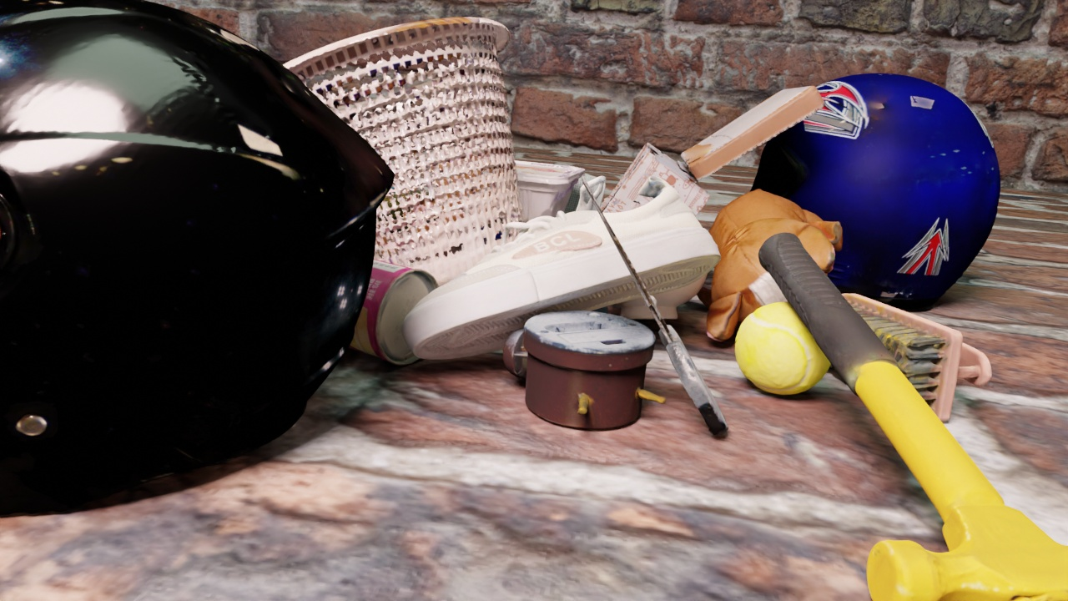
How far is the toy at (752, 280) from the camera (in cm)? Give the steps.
Endpoints: (706, 322), (842, 230)
Real size ≈ 14.8 cm
Size in the image = √((842 - 706)² + (322 - 230)²) = 164 px
Focal length ≈ 770 px
Distance from the camera = focal length × real size / size in the image = 770 × 14.8 / 164 = 69.5 cm
